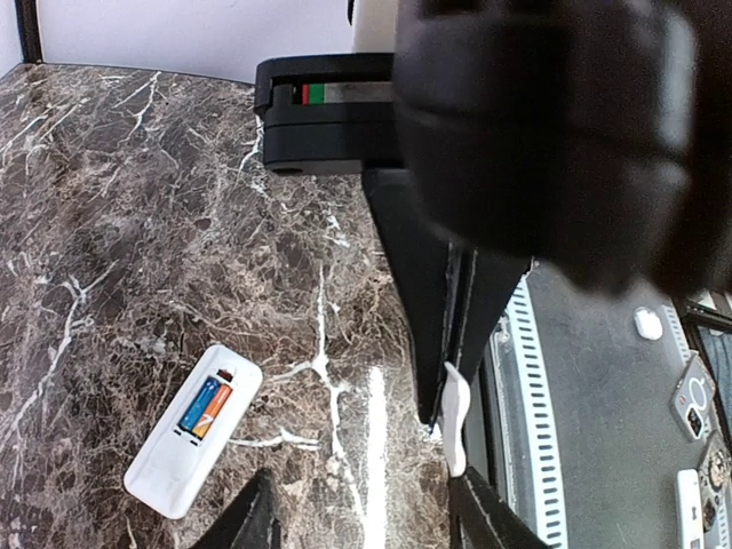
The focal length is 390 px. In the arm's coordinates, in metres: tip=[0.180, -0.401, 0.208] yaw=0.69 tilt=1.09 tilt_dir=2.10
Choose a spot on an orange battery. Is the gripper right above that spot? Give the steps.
Orange battery: at (201, 428)
Spot straight below the gripper: (282, 511)
Offset right in the image ≈ -0.062 m
Offset up in the image ≈ 0.051 m
Image right, in the arm's axes = (cos(yaw), sin(yaw)) = (cos(0.69), sin(0.69)) = (0.771, 0.637)
Image up, in the arm's axes = (-sin(yaw), cos(yaw)) = (-0.637, 0.771)
Move = offset right × image right + offset up × image up = -0.062 × (0.771, 0.637) + 0.051 × (-0.637, 0.771) = (-0.080, 0.000) m
Goal = tip + move = (0.180, -0.401) + (-0.080, 0.000) = (0.100, -0.401) m
Length of the move = √((-0.080)² + 0.000²) = 0.080 m
Lined up (within 0.02 m)? 0.080 ≥ 0.02, so no
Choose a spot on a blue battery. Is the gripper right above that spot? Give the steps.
Blue battery: at (209, 389)
Spot straight below the gripper: (282, 511)
Offset right in the image ≈ -0.060 m
Offset up in the image ≈ 0.080 m
Image right, in the arm's axes = (cos(yaw), sin(yaw)) = (cos(0.69), sin(0.69)) = (0.771, 0.637)
Image up, in the arm's axes = (-sin(yaw), cos(yaw)) = (-0.637, 0.771)
Move = offset right × image right + offset up × image up = -0.060 × (0.771, 0.637) + 0.080 × (-0.637, 0.771) = (-0.097, 0.023) m
Goal = tip + move = (0.180, -0.401) + (-0.097, 0.023) = (0.083, -0.378) m
Length of the move = √((-0.097)² + 0.023²) = 0.100 m
Lined up (within 0.02 m)? 0.100 ≥ 0.02, so no
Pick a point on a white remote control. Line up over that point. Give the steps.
White remote control: at (176, 458)
Spot straight below the gripper: (282, 511)
Offset right in the image ≈ -0.076 m
Offset up in the image ≈ 0.026 m
Image right, in the arm's axes = (cos(yaw), sin(yaw)) = (cos(0.69), sin(0.69)) = (0.771, 0.637)
Image up, in the arm's axes = (-sin(yaw), cos(yaw)) = (-0.637, 0.771)
Move = offset right × image right + offset up × image up = -0.076 × (0.771, 0.637) + 0.026 × (-0.637, 0.771) = (-0.075, -0.028) m
Goal = tip + move = (0.180, -0.401) + (-0.075, -0.028) = (0.105, -0.429) m
Length of the move = √((-0.075)² + (-0.028)²) = 0.080 m
Lined up already (within 0.02 m)? 0.080 ≥ 0.02, so no
